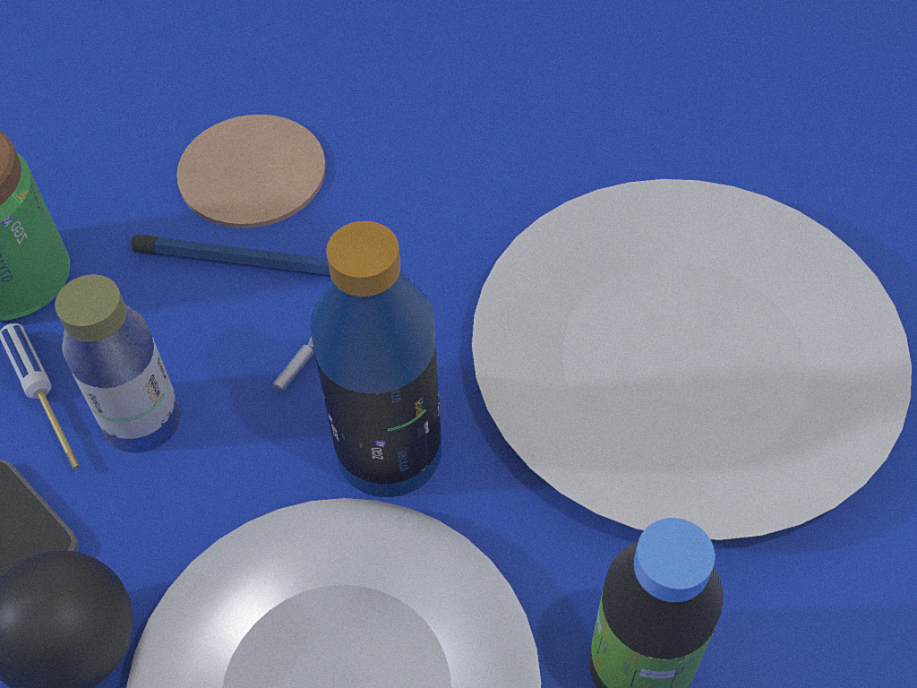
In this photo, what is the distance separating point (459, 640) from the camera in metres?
0.564

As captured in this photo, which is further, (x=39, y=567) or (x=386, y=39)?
(x=386, y=39)

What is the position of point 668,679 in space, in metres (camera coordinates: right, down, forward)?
(0.090, 0.144, 0.511)

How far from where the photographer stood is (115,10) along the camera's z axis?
837 mm

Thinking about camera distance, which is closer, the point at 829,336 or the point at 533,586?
the point at 533,586

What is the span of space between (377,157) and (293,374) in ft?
0.564

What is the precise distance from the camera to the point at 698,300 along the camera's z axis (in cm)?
68.0

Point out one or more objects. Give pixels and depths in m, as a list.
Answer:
- bottle (657, 609): 0.470 m
- plate (691, 357): 0.658 m

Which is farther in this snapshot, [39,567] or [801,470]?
[801,470]

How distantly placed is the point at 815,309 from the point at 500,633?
263 mm

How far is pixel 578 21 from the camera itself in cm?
82.3

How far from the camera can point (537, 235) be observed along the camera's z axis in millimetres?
689

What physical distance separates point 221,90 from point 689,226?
0.322 metres

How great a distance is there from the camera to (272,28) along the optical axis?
824mm

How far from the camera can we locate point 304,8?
83.5 cm

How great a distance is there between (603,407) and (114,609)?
27.0cm

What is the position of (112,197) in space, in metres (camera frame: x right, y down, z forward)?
(-0.215, -0.091, 0.738)

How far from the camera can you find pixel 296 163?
0.746 meters
